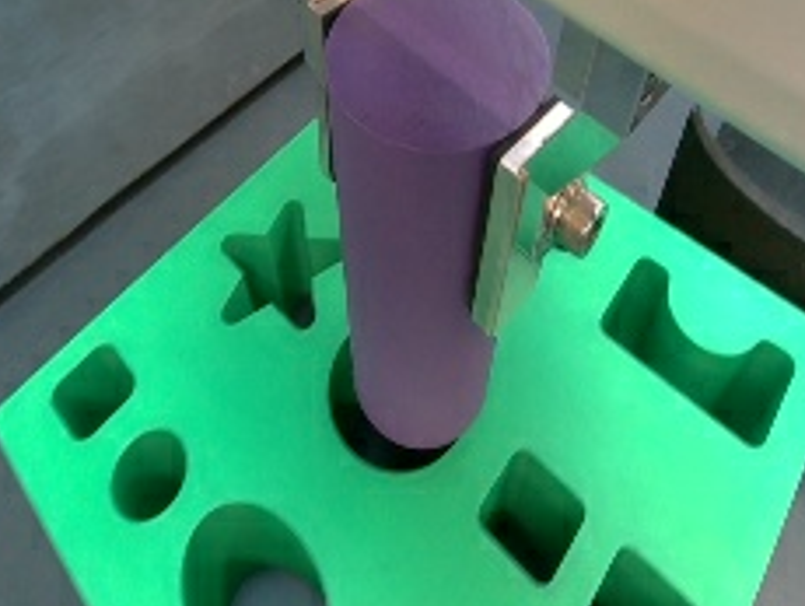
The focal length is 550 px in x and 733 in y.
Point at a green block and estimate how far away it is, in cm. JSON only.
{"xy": [575, 586], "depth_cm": 16.5}
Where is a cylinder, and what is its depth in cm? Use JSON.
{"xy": [432, 78], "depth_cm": 11.7}
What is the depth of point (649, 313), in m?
0.230
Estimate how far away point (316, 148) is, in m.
0.264
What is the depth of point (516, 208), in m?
0.109
